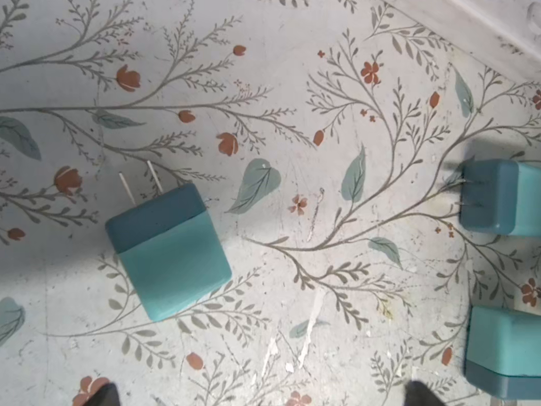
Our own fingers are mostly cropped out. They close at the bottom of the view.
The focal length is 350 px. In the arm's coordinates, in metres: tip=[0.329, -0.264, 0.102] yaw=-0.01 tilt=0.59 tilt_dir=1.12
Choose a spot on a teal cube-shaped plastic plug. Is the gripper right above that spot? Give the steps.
Teal cube-shaped plastic plug: pixel (166, 251)
Spot straight below the gripper: (209, 320)
Error right in the picture ~ -0.022 m
Error up in the picture ~ 0.036 m
Picture right, in the arm's axes = (cos(yaw), sin(yaw)) = (cos(-0.01), sin(-0.01)) = (1.000, -0.010)
Picture up, in the arm's axes = (-sin(yaw), cos(yaw)) = (0.010, 1.000)
Move = error right * picture right + error up * picture up = -0.022 * (1.000, -0.010) + 0.036 * (0.010, 1.000) = (-0.022, 0.036) m
Goal = tip + move = (0.329, -0.264) + (-0.022, 0.036) = (0.307, -0.228) m
Distance to move = sqrt((-0.022)**2 + 0.036**2) = 0.042 m
Lined up (within 0.02 m)? 0.042 >= 0.02, so no
